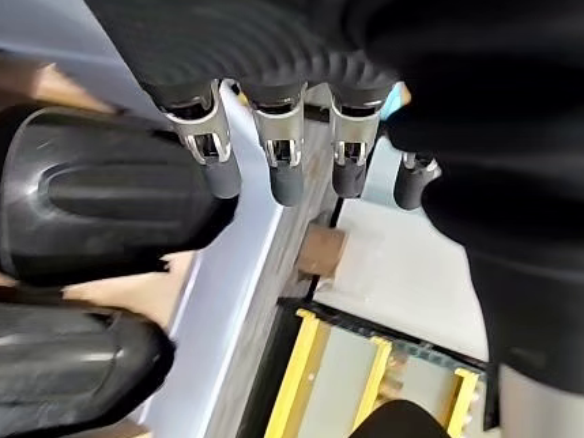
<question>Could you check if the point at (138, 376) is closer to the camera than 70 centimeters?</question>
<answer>yes</answer>
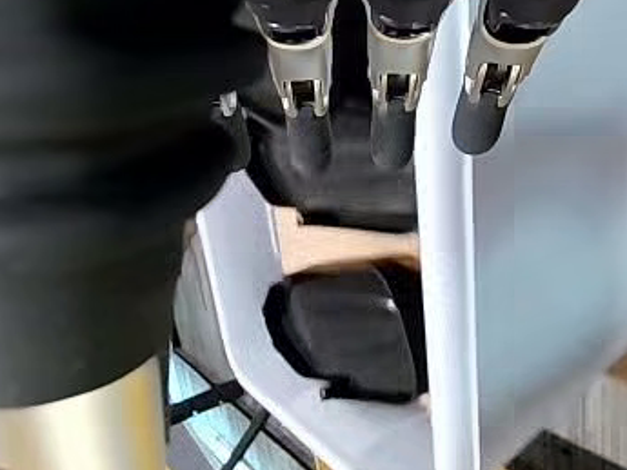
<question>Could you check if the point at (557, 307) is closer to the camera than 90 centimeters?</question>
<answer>yes</answer>
